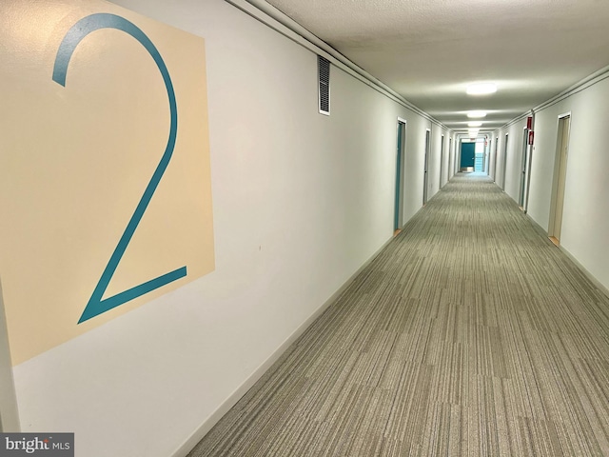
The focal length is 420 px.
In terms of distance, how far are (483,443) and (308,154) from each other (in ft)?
7.56

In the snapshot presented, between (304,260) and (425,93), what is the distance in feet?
14.2

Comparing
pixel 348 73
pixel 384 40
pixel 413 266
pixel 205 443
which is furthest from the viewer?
pixel 413 266

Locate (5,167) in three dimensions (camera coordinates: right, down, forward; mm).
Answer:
(-841, -172, 1192)

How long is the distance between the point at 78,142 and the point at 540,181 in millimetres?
8562

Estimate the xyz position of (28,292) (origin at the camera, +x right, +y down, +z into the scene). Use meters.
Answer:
(-0.84, 0.19, 1.28)

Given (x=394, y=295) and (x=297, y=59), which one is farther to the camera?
(x=394, y=295)

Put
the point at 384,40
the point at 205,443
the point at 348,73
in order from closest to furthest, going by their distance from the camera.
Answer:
the point at 205,443, the point at 384,40, the point at 348,73

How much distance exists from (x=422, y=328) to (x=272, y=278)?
149 cm

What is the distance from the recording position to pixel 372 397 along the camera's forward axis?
8.63 ft

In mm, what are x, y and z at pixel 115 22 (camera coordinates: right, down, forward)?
(-679, -741, 1525)

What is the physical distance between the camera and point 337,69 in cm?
405

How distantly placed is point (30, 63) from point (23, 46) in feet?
0.15

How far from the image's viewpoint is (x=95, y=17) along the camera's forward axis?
4.74 feet

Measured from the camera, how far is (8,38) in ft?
3.85

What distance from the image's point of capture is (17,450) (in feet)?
4.32

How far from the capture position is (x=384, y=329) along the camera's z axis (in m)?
3.62

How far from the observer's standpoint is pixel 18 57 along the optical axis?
3.95 ft

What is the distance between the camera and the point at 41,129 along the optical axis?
129 centimetres

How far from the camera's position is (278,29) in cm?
278

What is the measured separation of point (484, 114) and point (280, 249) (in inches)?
355

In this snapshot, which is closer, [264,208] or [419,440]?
[419,440]

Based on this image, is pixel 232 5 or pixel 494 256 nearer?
pixel 232 5
